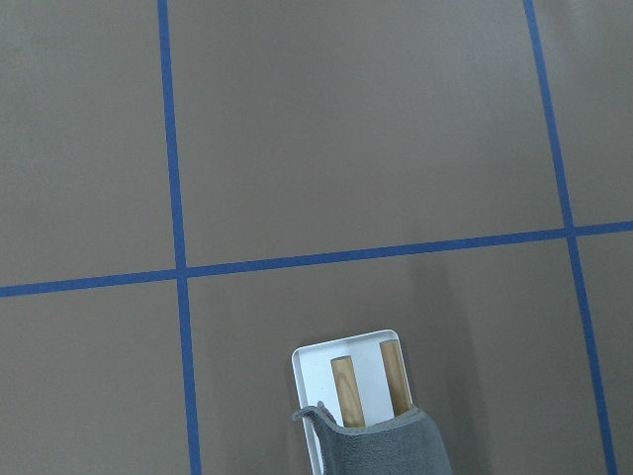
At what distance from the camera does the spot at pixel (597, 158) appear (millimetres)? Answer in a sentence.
In camera coordinates, the spot at pixel (597, 158) has a depth of 490 millimetres.
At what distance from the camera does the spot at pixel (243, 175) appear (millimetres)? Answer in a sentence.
In camera coordinates, the spot at pixel (243, 175) has a depth of 466 millimetres.
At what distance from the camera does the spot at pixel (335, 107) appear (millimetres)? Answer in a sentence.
In camera coordinates, the spot at pixel (335, 107) has a depth of 481 millimetres.
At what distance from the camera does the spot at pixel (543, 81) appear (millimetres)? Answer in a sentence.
In camera coordinates, the spot at pixel (543, 81) has a depth of 498 millimetres.
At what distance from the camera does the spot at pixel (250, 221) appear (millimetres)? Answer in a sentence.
In camera coordinates, the spot at pixel (250, 221) has a depth of 460 millimetres.
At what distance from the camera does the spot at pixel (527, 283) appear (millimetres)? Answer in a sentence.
In camera coordinates, the spot at pixel (527, 283) has a depth of 469 millimetres.
